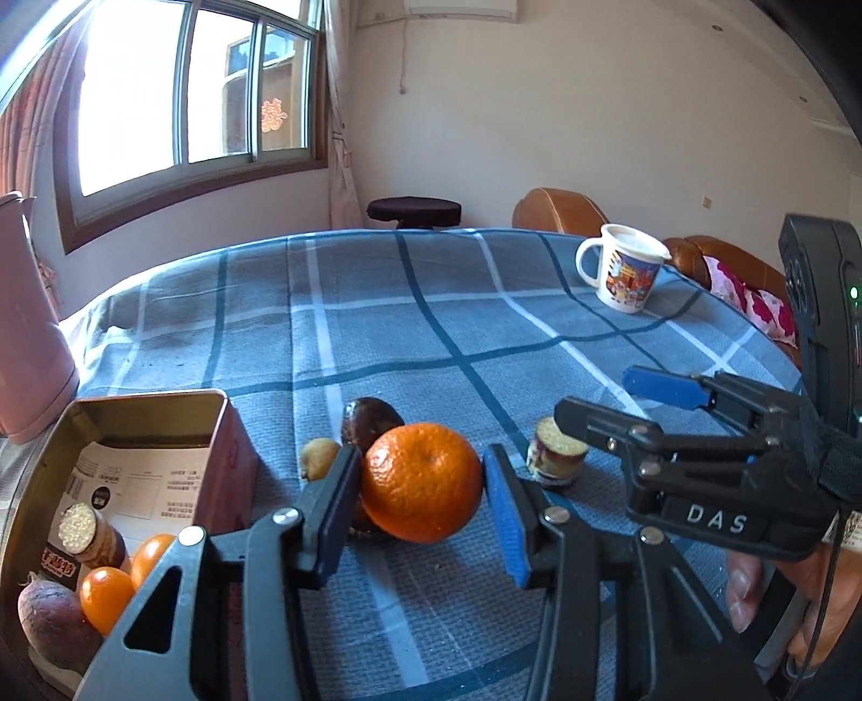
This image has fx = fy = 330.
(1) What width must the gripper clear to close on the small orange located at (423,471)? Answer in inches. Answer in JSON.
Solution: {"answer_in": 1.6}
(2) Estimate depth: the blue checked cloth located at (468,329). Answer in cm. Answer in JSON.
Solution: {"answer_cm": 30.8}
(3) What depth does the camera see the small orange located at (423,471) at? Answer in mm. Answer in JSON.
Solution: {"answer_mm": 106}
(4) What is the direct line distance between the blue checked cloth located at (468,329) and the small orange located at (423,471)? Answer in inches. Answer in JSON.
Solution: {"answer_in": 8.6}
